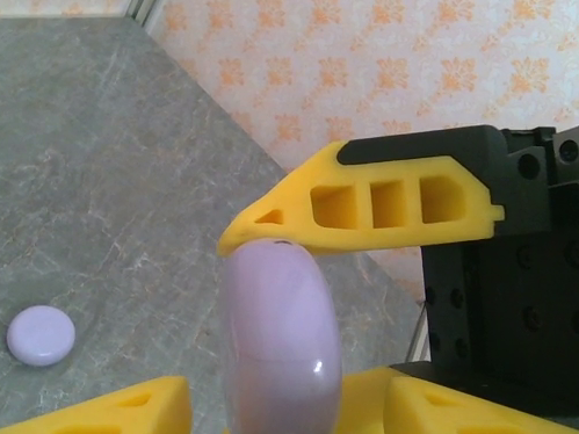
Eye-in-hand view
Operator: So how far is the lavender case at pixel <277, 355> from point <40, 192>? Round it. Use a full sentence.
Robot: The segment joining the lavender case at pixel <277, 355> and point <40, 192> has a length of 45 centimetres.
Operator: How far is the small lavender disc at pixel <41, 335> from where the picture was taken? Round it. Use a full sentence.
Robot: The distance from the camera to the small lavender disc at pixel <41, 335> is 35 centimetres.
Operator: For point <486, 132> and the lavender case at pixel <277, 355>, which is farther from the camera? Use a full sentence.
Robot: Measured from the camera, the farther of point <486, 132> and the lavender case at pixel <277, 355> is point <486, 132>.
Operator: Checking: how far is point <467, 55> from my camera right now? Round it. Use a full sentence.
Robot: The distance from the camera to point <467, 55> is 65 centimetres.
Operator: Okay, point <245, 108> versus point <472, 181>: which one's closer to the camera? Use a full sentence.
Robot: Comparing point <245, 108> and point <472, 181>, the smaller distance from the camera belongs to point <472, 181>.
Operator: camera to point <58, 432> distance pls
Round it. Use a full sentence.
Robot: Relative to the camera, point <58, 432> sits at a depth of 7 centimetres.
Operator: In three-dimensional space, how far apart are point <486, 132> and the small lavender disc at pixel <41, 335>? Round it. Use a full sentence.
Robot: A string stretched from point <486, 132> to the small lavender disc at pixel <41, 335> would measure 36 centimetres.
